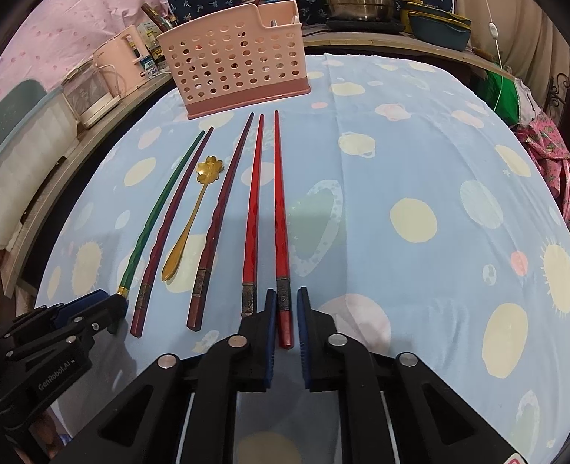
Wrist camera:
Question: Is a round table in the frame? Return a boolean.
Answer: true

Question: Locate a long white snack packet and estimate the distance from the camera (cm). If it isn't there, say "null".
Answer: null

